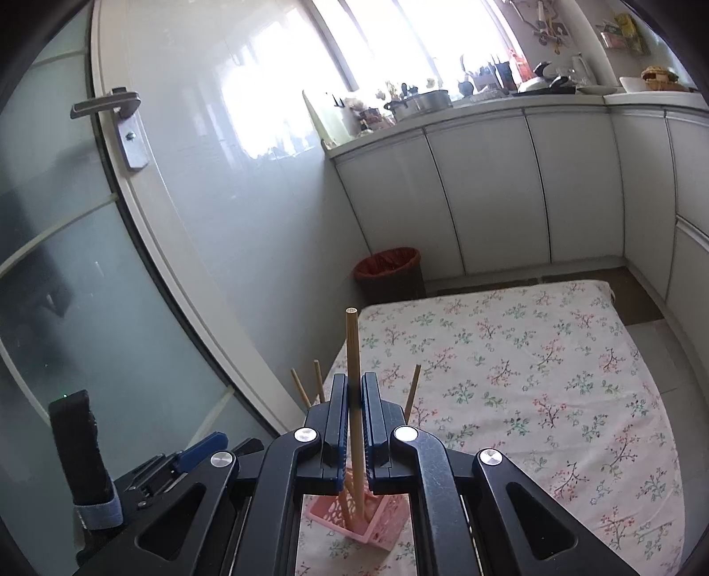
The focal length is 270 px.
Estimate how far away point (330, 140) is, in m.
0.961
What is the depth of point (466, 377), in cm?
41.6
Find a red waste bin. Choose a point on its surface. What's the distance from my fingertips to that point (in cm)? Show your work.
Where the fingertips would meet: pixel (358, 387), depth: about 12.9 cm
Red waste bin: pixel (387, 277), depth: about 92.3 cm
Forward = object depth - fingertip depth = 92.3 - 12.9 = 79.4 cm
Right of the fingertips: about 10.8 cm
Down from the fingertips: about -15.4 cm
Straight-line distance = sqrt(forward^2 + right^2 + down^2) = sqrt(79.4^2 + 10.8^2 + (-15.4)^2) = 81.6 cm
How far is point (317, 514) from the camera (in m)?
0.228
